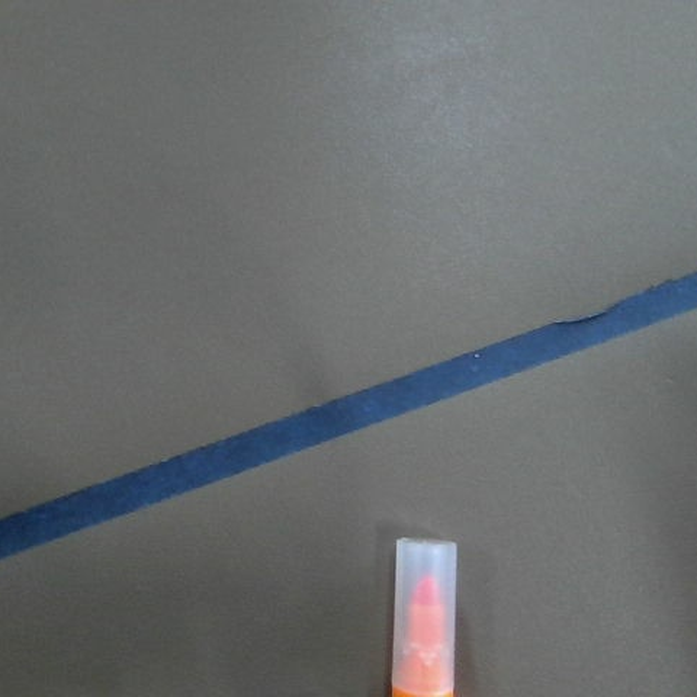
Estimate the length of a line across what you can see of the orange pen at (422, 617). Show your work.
True size ≈ 1.5 cm
Edge pixels: (395, 617), (453, 618)
Apparent size = √((453 - 395)² + (618 - 617)²) = 58 px
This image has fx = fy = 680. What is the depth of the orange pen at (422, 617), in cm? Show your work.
Distance from the camera = focal length · true size / apparent size = 680 · 1.5 / 58 = 17.6 cm
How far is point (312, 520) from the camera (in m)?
0.182
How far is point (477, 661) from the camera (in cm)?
17.8
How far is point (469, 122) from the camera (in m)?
0.205
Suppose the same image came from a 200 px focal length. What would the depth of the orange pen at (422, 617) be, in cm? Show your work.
Distance from the camera = focal length · true size / apparent size = 200 · 1.5 / 58 = 5.2 cm
